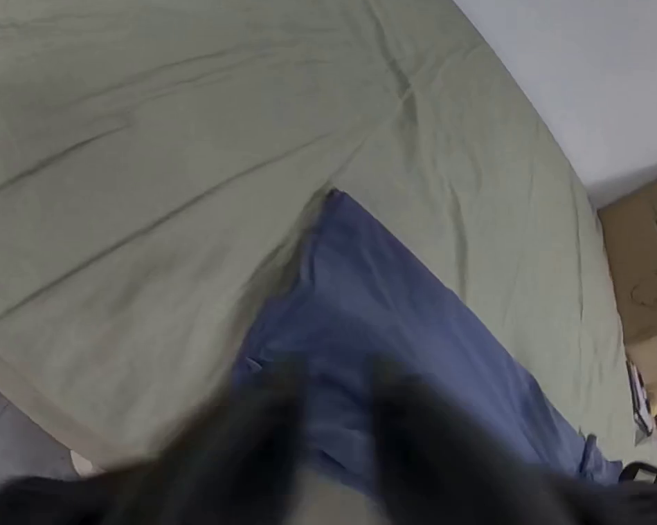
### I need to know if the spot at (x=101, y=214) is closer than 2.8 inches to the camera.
no

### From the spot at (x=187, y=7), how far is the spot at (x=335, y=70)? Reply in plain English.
roughly 6.0 inches

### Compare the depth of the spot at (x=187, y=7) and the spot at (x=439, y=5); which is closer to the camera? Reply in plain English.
The spot at (x=187, y=7) is the nearer one.

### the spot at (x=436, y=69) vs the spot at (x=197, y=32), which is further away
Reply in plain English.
The spot at (x=436, y=69) sits farther back.

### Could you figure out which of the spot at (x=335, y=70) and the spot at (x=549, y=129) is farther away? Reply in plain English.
I'd go with the spot at (x=549, y=129).

